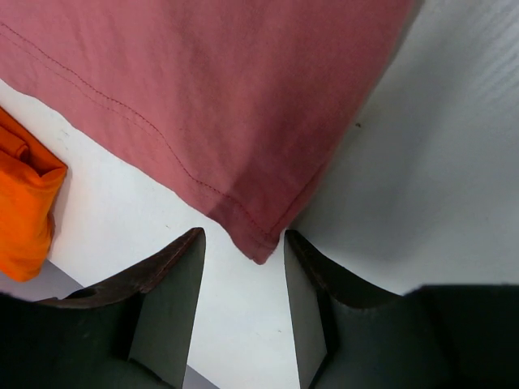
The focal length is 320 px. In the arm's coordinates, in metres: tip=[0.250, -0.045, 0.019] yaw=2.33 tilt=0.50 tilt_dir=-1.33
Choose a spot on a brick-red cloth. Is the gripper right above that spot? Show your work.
Brick-red cloth: at (229, 99)
Going straight down, the gripper lands at: (245, 234)
Offset right in the picture ≈ -0.005 m
Offset up in the picture ≈ 0.063 m
Picture right, in the arm's axes = (cos(yaw), sin(yaw)) = (cos(2.33), sin(2.33)) = (-0.688, 0.725)
Picture up, in the arm's axes = (-sin(yaw), cos(yaw)) = (-0.725, -0.688)
Move = offset right * picture right + offset up * picture up = -0.005 * (-0.688, 0.725) + 0.063 * (-0.725, -0.688) = (-0.042, -0.047) m
Target = tip + move = (0.250, -0.045) + (-0.042, -0.047) = (0.208, -0.092) m
Distance to move = sqrt((-0.042)^2 + (-0.047)^2) = 0.063 m
Lined up (within 0.02 m)? 0.063 >= 0.02, so no
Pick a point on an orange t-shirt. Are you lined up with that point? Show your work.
Orange t-shirt: at (33, 173)
Going straight down, the gripper lands at: (245, 234)
Offset right in the picture ≈ -0.144 m
Offset up in the picture ≈ -0.001 m
Picture right, in the arm's axes = (cos(yaw), sin(yaw)) = (cos(2.33), sin(2.33)) = (-0.688, 0.725)
Picture up, in the arm's axes = (-sin(yaw), cos(yaw)) = (-0.725, -0.688)
Move = offset right * picture right + offset up * picture up = -0.144 * (-0.688, 0.725) + (-0.001) * (-0.725, -0.688) = (0.100, -0.104) m
Target = tip + move = (0.250, -0.045) + (0.100, -0.104) = (0.350, -0.149) m
Distance to move = sqrt(0.100^2 + (-0.104)^2) = 0.144 m
Lined up (within 0.02 m)? 0.144 >= 0.02, so no
